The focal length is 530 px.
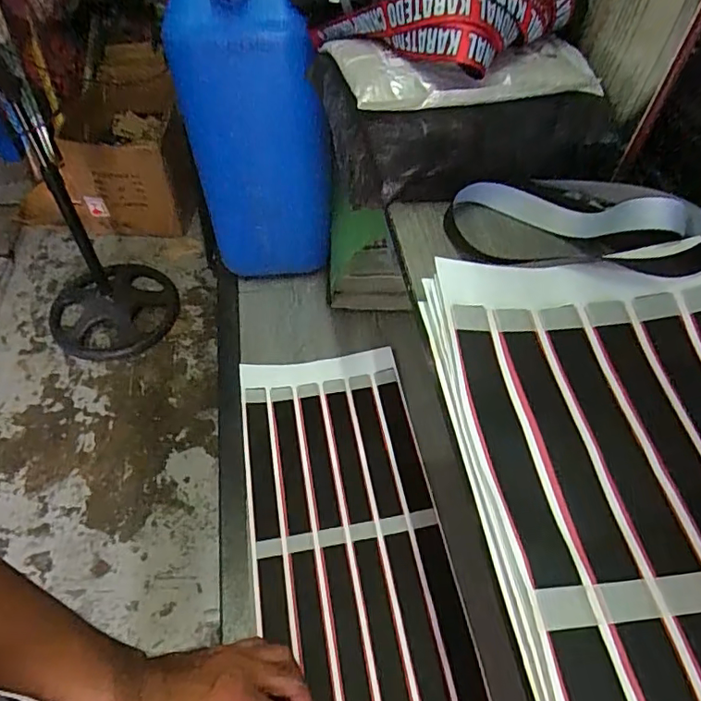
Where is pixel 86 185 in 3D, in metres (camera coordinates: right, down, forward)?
(-0.981, -0.614, 1.987)

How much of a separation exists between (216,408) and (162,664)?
117.7cm

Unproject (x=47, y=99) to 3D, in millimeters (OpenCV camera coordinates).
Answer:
(-1177, -976, 2076)

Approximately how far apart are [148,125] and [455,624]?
223.2 centimetres

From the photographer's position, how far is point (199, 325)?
1.805m

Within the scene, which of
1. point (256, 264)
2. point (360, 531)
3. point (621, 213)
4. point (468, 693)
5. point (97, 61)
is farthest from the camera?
point (97, 61)

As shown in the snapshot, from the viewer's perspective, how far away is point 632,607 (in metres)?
0.268

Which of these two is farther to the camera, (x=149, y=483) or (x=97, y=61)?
(x=97, y=61)

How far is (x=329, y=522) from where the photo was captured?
1.981 ft

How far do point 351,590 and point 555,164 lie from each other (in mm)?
466

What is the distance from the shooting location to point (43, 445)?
5.017 feet

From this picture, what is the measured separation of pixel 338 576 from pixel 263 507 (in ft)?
0.375

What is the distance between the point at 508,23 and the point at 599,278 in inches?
8.07

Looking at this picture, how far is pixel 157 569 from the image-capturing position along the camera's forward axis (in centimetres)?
133.5

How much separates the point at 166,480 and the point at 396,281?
1022 mm

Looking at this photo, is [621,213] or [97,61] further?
[97,61]

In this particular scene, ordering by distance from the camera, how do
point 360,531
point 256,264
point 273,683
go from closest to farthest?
1. point 273,683
2. point 360,531
3. point 256,264

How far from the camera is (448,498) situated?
0.604 metres

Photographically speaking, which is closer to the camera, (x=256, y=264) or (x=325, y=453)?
(x=325, y=453)

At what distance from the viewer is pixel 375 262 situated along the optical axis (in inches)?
28.88

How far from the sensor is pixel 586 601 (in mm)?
267

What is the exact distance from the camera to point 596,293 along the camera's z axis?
1.267 ft

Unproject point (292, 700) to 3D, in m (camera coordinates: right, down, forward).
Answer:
(-0.050, 0.304, 0.465)
